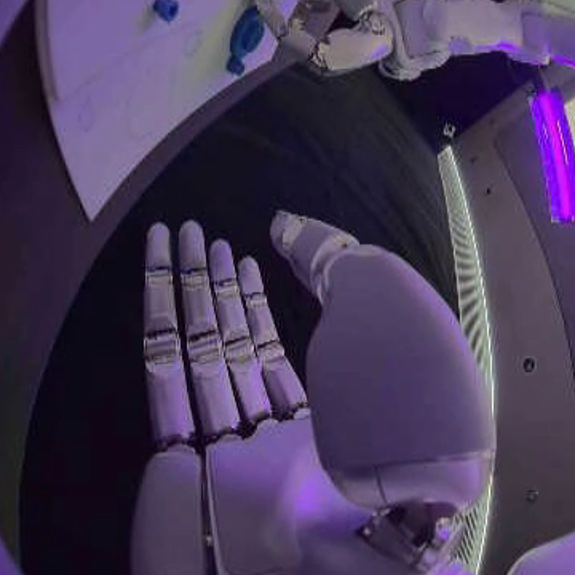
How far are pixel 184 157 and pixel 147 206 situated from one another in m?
0.091

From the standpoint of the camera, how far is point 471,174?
6.238ft

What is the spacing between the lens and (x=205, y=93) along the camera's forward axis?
0.237 m

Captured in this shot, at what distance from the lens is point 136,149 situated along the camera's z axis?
180mm

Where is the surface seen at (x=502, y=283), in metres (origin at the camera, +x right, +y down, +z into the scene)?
(1.799, -0.036, 1.236)

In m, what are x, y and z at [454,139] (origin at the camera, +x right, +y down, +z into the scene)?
(2.470, -1.846, 2.340)

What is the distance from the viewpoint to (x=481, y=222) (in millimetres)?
1612

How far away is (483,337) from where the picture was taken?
1.210 meters

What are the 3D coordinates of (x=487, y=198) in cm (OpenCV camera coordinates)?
(213.4, -79.7, 160.1)

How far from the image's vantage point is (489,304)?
1.297 m

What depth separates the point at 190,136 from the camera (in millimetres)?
298

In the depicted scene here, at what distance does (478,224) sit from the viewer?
5.416ft

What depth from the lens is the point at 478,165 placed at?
1.842 meters
